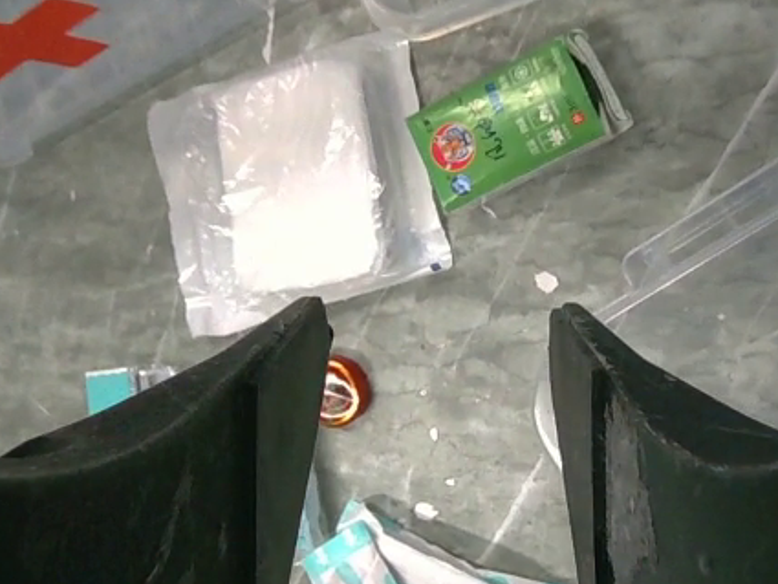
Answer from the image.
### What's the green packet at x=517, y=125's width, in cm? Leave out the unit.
3.3

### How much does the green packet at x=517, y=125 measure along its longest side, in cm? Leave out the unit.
6.3

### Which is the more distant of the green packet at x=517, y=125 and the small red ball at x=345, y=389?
small red ball

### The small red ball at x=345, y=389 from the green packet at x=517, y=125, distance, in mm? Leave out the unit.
114

